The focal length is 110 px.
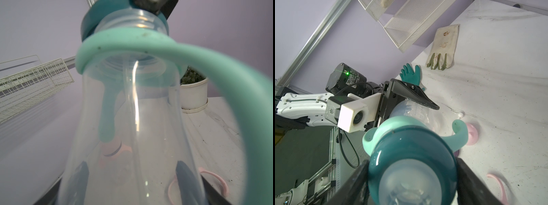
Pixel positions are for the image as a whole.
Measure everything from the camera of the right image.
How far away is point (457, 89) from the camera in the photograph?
0.477 meters

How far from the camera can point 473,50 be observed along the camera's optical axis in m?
0.497

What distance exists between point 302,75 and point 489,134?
0.830 metres

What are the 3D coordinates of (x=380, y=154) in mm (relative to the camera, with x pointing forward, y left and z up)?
(77, 21, -32)

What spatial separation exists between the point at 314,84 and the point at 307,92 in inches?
2.47

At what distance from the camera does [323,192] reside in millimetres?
701

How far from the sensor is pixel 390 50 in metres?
0.626

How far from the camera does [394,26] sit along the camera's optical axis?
542 millimetres

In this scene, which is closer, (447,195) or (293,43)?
(447,195)

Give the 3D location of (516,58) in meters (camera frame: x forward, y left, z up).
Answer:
(0.400, -0.366, 0.143)

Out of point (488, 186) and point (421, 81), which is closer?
point (488, 186)

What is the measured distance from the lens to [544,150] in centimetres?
29.8

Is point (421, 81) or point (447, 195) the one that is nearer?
point (447, 195)

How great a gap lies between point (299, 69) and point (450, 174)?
73.9 centimetres

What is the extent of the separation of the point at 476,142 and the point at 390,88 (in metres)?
0.340

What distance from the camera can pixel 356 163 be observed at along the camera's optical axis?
648mm

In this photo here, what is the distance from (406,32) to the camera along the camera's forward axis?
57.3cm
